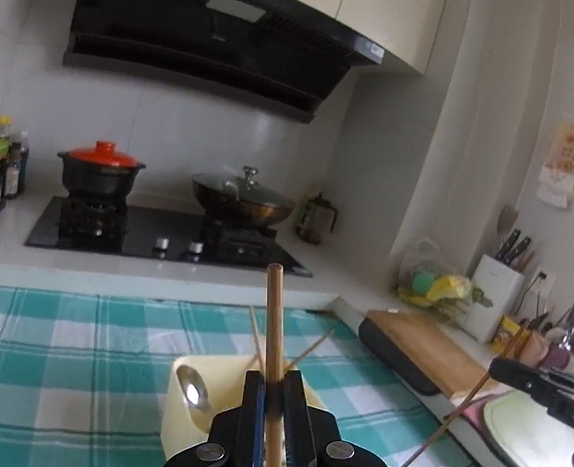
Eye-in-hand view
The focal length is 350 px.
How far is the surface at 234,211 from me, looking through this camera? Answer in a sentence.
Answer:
The camera sees the surface at 234,211 at a depth of 943 mm.
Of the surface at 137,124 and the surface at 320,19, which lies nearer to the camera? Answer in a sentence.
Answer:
Depth-wise, of the surface at 137,124 and the surface at 320,19, the nearer is the surface at 320,19.
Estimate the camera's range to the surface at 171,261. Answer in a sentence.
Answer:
From the lens, the surface at 171,261 is about 792 mm away.
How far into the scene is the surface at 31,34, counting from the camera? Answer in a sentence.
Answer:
The scene depth at the surface at 31,34 is 793 mm.
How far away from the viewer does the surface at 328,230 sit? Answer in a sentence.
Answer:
From the viewpoint of this photo, the surface at 328,230 is 1376 mm away.
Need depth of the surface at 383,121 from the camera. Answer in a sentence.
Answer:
From the lens, the surface at 383,121 is about 1218 mm away.
